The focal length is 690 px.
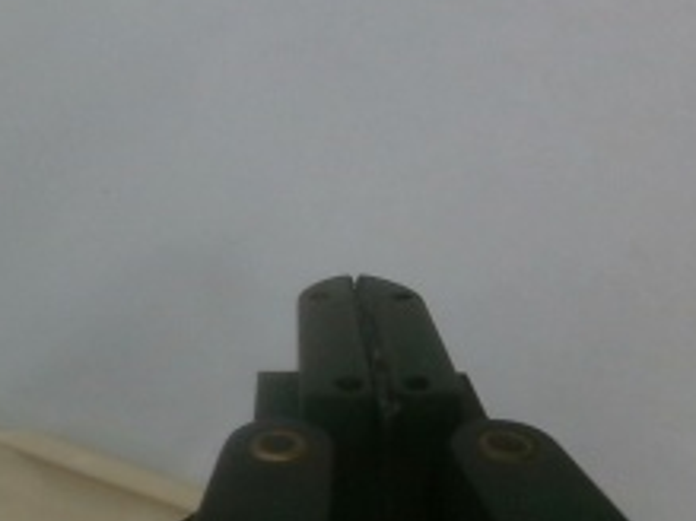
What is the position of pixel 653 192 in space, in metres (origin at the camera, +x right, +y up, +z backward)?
(0.078, 0.017, -0.187)

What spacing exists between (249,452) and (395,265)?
96 millimetres

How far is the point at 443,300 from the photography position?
0.157m

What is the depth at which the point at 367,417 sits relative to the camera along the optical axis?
7.6cm

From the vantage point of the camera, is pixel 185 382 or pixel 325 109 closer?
pixel 185 382

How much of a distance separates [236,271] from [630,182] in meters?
0.106

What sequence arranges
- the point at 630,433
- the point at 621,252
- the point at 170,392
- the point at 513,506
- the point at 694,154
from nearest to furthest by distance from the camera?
the point at 513,506
the point at 170,392
the point at 630,433
the point at 621,252
the point at 694,154

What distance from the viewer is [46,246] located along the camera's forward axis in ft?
0.457

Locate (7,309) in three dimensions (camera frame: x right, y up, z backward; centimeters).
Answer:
(-6.8, -1.0, -13.2)

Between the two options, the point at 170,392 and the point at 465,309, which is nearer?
the point at 170,392

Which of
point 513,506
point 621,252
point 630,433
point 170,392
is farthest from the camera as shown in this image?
point 621,252

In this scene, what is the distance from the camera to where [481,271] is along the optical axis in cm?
16.3

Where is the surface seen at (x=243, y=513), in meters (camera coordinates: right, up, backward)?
(-0.009, -0.022, -0.058)

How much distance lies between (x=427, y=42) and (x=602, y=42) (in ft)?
0.177

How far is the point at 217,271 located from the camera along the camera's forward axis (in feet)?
0.481

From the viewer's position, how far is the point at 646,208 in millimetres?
184

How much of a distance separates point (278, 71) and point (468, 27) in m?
0.058

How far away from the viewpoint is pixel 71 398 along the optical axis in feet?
0.418

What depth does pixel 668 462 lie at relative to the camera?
0.154 metres

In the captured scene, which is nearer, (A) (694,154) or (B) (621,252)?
(B) (621,252)

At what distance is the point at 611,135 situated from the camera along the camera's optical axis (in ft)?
0.628

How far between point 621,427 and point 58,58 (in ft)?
0.504

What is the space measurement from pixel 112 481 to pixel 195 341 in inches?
1.25
